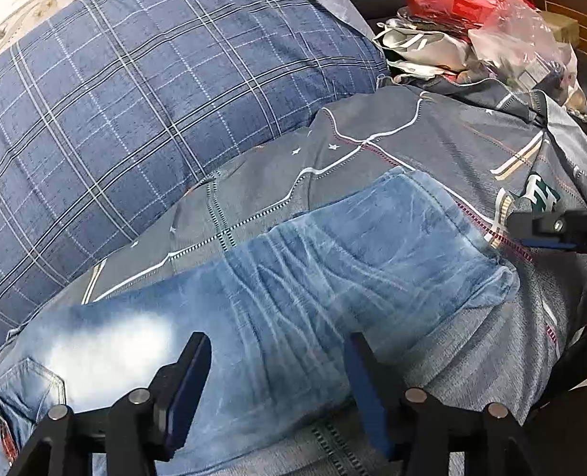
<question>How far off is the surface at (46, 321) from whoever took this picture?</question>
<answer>218 mm</answer>
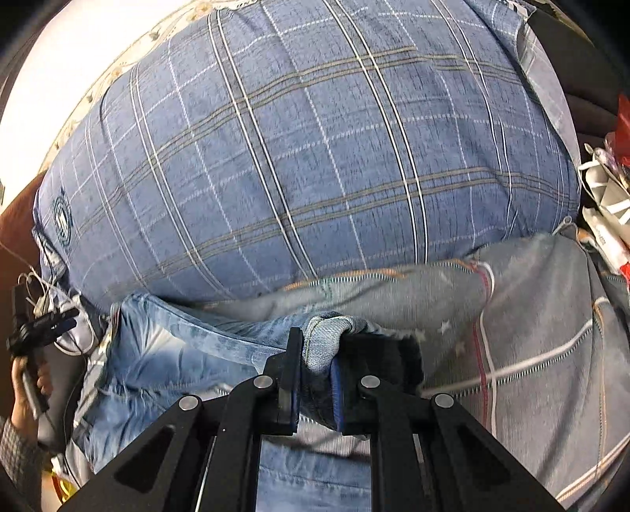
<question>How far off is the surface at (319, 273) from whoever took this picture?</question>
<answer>346 mm</answer>
